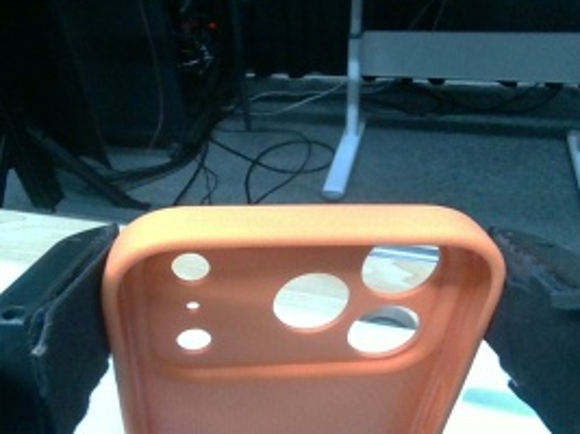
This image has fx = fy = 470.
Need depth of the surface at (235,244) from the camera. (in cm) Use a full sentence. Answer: Seen from the camera, the surface at (235,244) lies at a depth of 7.6 centimeters.
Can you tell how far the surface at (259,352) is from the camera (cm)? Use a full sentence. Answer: The distance from the camera to the surface at (259,352) is 9.6 centimeters.
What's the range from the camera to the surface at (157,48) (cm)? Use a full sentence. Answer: In camera coordinates, the surface at (157,48) has a depth of 140.8 centimeters.
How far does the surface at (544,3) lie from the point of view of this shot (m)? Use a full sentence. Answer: Looking through the camera, the surface at (544,3) is about 1.699 meters away.
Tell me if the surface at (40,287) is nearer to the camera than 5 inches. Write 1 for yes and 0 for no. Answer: 1
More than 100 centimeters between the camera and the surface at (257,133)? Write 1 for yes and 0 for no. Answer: 1
